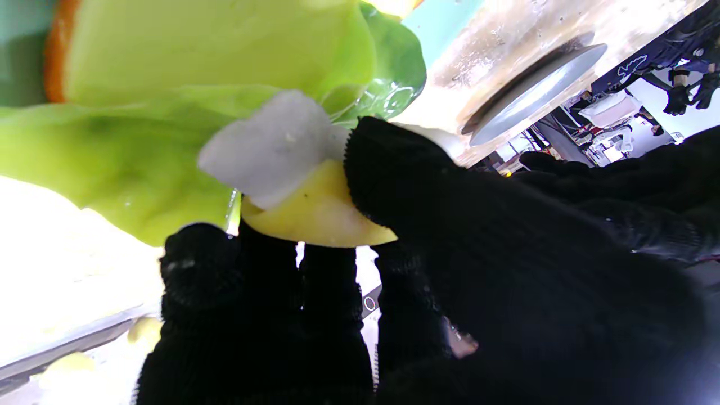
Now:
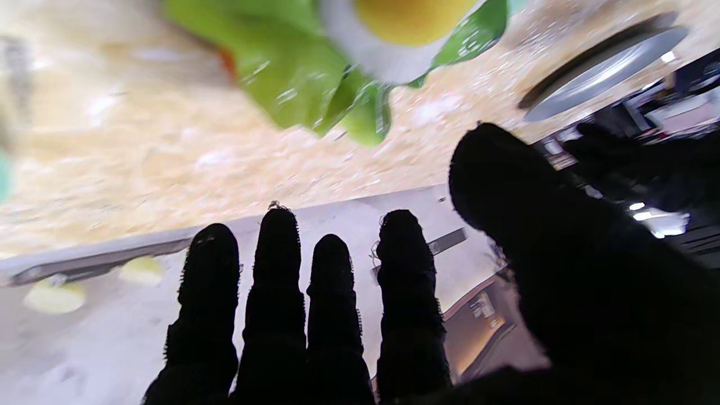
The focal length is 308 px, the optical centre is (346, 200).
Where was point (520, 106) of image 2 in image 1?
[463, 131]
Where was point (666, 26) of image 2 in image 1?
[587, 44]
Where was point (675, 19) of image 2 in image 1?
[593, 38]
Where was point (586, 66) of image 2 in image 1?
[520, 90]
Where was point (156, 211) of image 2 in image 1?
[71, 309]
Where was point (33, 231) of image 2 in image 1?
out of view
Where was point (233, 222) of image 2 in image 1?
hidden
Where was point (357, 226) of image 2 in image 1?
hidden
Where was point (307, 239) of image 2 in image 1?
hidden
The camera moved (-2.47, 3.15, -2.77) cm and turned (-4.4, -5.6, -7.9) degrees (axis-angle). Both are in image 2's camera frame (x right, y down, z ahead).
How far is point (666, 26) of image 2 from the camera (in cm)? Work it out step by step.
Same point in image 1: (587, 44)
Lens distortion: too large to triangulate
Estimated depth ~ 32.1 cm
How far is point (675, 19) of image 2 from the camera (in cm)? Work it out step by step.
Same point in image 1: (593, 38)
Lens distortion: too large to triangulate
Estimated depth ~ 33.5 cm
